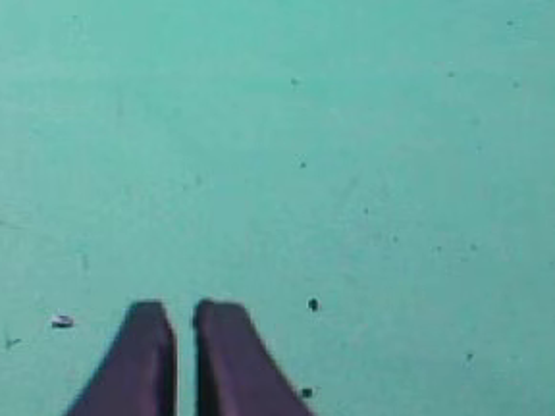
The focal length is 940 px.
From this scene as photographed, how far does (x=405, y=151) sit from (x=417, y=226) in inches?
1.63

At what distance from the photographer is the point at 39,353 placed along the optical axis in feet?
0.93

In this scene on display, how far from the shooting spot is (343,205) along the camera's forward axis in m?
0.34

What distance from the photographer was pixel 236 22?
433 mm

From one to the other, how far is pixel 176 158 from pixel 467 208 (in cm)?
10.7

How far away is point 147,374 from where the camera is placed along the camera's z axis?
0.10 metres

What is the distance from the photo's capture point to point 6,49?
40.5 cm

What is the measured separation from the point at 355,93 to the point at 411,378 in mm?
144

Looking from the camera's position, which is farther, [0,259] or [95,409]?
[0,259]

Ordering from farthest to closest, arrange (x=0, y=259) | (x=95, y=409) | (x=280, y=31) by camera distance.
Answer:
(x=280, y=31) → (x=0, y=259) → (x=95, y=409)

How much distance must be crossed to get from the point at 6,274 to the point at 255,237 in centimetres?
8.4

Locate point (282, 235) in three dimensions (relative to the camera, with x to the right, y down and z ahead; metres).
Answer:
(0.002, 0.009, 0.329)

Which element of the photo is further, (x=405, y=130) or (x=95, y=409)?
(x=405, y=130)

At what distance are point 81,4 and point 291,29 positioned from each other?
10.1 centimetres

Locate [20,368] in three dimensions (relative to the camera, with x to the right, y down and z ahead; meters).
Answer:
(-0.075, 0.047, 0.278)

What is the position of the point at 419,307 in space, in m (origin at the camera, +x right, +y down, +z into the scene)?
(0.044, 0.031, 0.309)

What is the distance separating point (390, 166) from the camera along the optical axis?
0.36 m

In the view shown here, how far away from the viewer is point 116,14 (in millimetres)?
432

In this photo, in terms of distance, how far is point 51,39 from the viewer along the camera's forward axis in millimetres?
414

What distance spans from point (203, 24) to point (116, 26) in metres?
0.04

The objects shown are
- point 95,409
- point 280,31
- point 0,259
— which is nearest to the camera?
point 95,409

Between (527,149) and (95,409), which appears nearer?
(95,409)

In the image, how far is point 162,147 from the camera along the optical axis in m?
0.36
